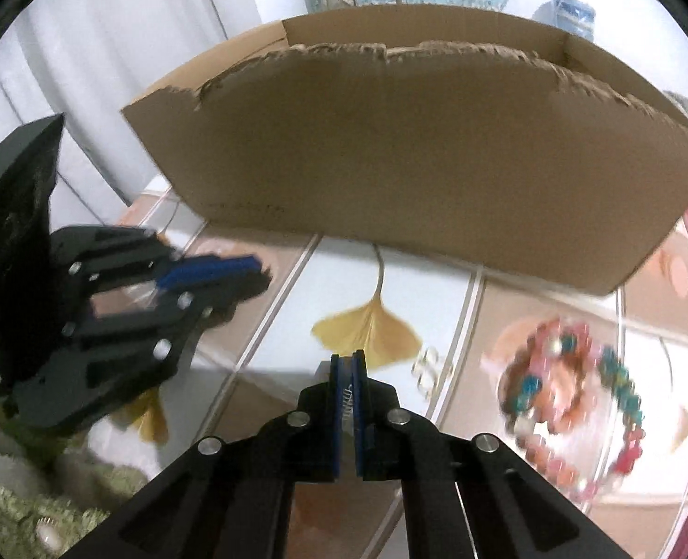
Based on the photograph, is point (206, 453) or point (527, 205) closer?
point (206, 453)

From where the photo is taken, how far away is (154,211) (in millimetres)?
235

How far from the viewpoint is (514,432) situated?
94 millimetres

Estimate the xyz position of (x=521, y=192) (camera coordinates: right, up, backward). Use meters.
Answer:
(0.066, 0.033, -0.090)

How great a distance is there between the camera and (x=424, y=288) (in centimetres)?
13.8

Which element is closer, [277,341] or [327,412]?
[327,412]

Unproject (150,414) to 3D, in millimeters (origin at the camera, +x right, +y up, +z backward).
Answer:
(-115, -77, -129)

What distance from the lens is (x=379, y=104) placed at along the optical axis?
8.2 cm

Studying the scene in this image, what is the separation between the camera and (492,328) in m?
0.120

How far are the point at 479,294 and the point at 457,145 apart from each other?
7.5cm

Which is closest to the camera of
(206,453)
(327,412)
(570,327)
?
(206,453)

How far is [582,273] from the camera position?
0.349ft

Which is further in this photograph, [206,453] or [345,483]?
[345,483]

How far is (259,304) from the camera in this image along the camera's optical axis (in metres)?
0.152

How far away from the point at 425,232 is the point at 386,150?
0.049 meters

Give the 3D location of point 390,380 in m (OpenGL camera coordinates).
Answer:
(0.020, -0.043, -0.119)

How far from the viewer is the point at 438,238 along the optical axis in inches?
5.25

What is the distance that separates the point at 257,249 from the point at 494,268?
13.7cm

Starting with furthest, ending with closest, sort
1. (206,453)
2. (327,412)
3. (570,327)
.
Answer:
(570,327)
(327,412)
(206,453)

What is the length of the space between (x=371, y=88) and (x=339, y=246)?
0.095m

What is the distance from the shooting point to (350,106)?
0.086m

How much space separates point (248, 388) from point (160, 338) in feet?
0.170

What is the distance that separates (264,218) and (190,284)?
6.8 cm
